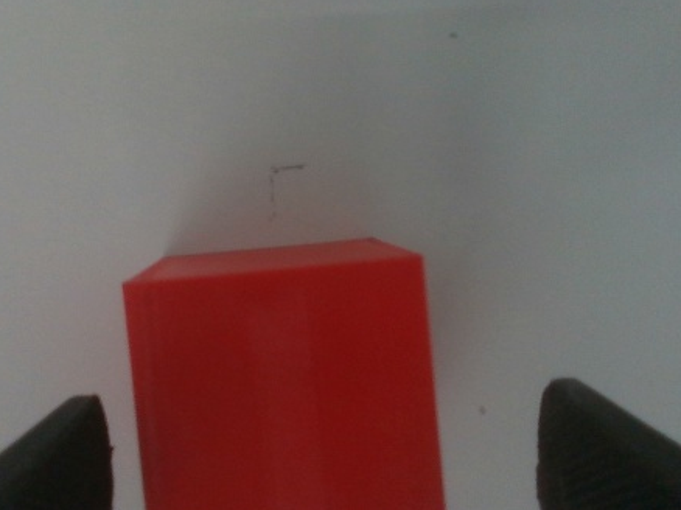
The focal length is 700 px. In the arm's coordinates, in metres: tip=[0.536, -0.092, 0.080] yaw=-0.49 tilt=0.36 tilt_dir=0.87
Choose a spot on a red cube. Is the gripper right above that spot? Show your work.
Red cube: at (280, 389)
Spot straight below the gripper: (337, 433)
Error right in the picture ≈ -0.009 m
Error up in the picture ≈ 0.009 m
Picture right, in the arm's axes = (cos(yaw), sin(yaw)) = (cos(-0.49), sin(-0.49)) = (0.882, -0.471)
Picture up, in the arm's axes = (-sin(yaw), cos(yaw)) = (0.471, 0.882)
Move = error right * picture right + error up * picture up = -0.009 * (0.882, -0.471) + 0.009 * (0.471, 0.882) = (-0.004, 0.012) m
Target = tip + move = (0.536, -0.092) + (-0.004, 0.012) = (0.532, -0.080) m
Distance to move = sqrt((-0.004)^2 + 0.012^2) = 0.013 m
Lined up (within 0.02 m)? 0.013 < 0.02, so yes
